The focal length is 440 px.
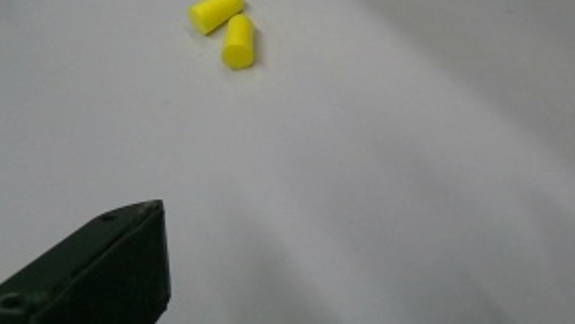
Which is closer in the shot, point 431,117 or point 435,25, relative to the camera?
point 431,117

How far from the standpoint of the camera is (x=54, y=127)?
0.615 ft

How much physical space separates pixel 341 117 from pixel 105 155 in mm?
89

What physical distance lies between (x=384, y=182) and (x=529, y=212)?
46mm

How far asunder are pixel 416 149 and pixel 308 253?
0.052m

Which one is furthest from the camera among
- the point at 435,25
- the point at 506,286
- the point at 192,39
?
the point at 192,39

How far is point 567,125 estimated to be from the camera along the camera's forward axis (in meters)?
0.142

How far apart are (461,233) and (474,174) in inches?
0.87

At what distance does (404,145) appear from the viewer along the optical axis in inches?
5.91

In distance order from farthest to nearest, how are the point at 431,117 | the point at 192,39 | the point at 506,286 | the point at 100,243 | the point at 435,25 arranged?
1. the point at 192,39
2. the point at 435,25
3. the point at 431,117
4. the point at 506,286
5. the point at 100,243

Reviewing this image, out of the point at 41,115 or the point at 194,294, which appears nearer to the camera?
the point at 194,294

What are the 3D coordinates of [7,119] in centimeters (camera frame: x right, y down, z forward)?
(-11.4, -1.7, 19.6)

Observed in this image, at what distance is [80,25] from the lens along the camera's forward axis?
0.225m

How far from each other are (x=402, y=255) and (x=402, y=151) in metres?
0.038

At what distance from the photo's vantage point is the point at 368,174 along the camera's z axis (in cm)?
14.7

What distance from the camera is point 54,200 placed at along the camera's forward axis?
16.6 cm

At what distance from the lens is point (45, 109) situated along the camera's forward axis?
0.195 metres

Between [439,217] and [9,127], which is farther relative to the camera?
[9,127]

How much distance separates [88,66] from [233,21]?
6.8cm

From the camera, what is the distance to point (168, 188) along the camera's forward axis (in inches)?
6.27

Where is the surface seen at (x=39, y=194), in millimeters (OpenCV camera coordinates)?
(-88, 12, 169)

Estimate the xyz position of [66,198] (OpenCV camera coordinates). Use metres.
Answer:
(-0.077, 0.013, 0.165)

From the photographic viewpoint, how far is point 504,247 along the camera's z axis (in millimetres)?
123
